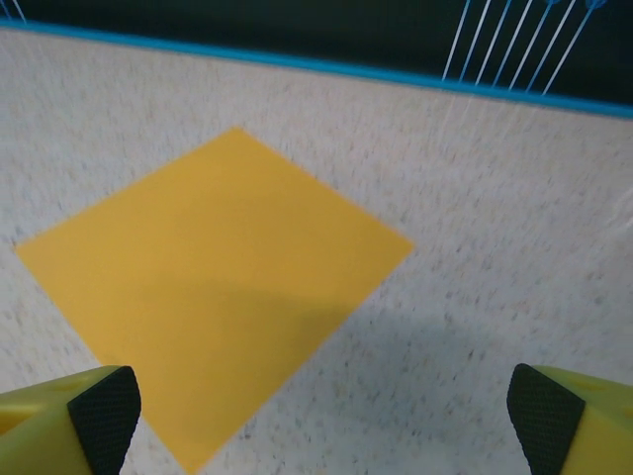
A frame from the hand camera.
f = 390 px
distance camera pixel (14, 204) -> Approx. 27.3 centimetres
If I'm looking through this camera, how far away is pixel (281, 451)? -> Approx. 18.7 centimetres
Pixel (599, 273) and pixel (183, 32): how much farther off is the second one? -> Approx. 16.5 centimetres
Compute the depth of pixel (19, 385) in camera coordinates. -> Approx. 19.9 centimetres
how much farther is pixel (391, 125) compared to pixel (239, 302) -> Approx. 11.7 centimetres
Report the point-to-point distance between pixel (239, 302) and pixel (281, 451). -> Approx. 8.6 centimetres
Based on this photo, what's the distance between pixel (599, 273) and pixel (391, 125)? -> Approx. 20.1 centimetres
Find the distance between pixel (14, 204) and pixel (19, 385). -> Approx. 13.9 centimetres
